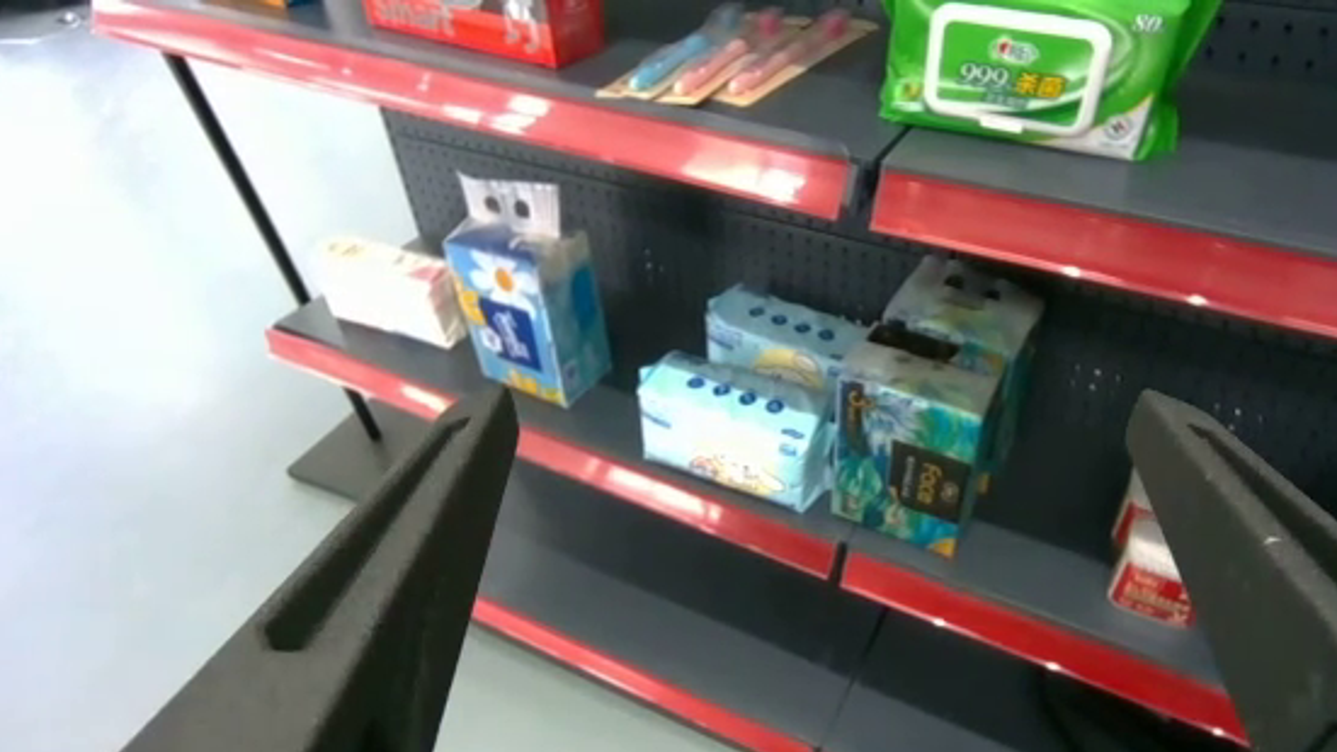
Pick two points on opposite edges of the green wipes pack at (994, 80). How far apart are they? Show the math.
True span ~ 18.6 cm
Opposite edges: (886, 80), (1175, 80)
Apparent span = 1175 - 886 = 289 px
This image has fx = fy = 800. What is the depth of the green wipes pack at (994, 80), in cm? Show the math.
Depth = focal length * true span / apparent span = 800 * 18.6 / 289 = 51.5 cm
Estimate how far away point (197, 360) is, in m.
1.730
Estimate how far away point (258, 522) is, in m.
1.424
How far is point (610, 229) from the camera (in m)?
1.023
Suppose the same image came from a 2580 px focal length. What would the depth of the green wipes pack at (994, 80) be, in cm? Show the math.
Depth = focal length * true span / apparent span = 2580 * 18.6 / 289 = 166.0 cm
